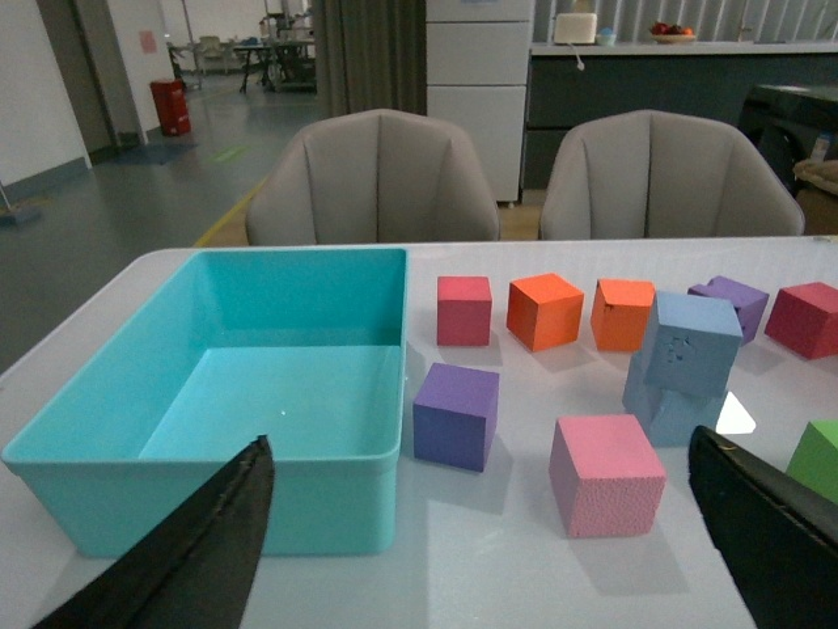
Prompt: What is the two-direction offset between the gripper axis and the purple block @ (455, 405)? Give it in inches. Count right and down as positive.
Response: 0.8, 7.5

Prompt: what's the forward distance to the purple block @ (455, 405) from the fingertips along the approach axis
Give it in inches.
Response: 9.5

